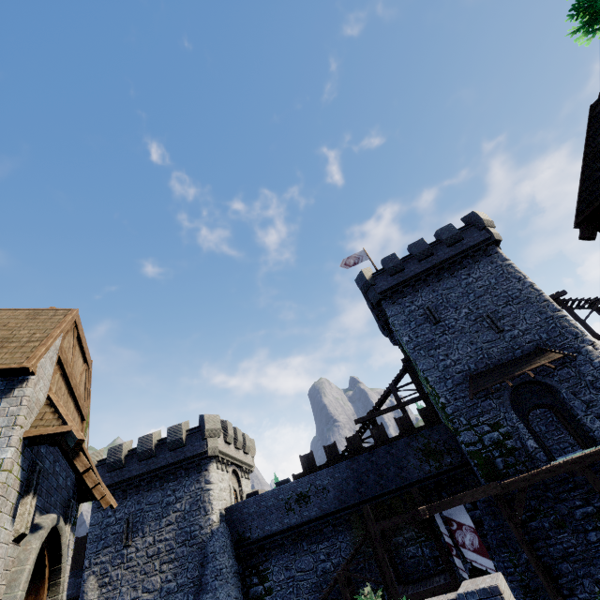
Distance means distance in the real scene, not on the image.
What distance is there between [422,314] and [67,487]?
22.2 metres

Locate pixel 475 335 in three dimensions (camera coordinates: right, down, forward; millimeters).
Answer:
(12296, 2459, 20984)

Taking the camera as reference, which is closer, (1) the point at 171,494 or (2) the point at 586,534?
(2) the point at 586,534

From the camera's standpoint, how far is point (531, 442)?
16906 mm

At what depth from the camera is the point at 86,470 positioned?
6441 mm

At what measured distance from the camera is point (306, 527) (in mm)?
20656

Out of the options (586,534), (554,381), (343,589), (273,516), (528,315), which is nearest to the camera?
(586,534)

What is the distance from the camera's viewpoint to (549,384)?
59.0ft

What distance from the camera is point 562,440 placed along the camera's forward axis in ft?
73.6

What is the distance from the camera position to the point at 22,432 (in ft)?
18.2

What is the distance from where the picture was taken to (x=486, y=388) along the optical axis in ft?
61.8

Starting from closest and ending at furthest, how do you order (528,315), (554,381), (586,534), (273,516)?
1. (586,534)
2. (554,381)
3. (528,315)
4. (273,516)

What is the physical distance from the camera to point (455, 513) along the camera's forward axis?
15.0 metres

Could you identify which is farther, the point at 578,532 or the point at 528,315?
the point at 528,315

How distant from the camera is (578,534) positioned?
14.2m

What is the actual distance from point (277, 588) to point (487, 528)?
13.9 metres

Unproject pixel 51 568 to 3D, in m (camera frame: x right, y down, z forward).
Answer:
(-6.08, 6.56, 7.33)

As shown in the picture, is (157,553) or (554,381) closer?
(554,381)

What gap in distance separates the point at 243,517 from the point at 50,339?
2160 centimetres

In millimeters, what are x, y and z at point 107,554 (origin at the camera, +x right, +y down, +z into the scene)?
(-13636, 18016, 21234)

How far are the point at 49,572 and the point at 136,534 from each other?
18.4 m

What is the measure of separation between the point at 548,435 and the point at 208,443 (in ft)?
86.3

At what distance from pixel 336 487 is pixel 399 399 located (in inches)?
320
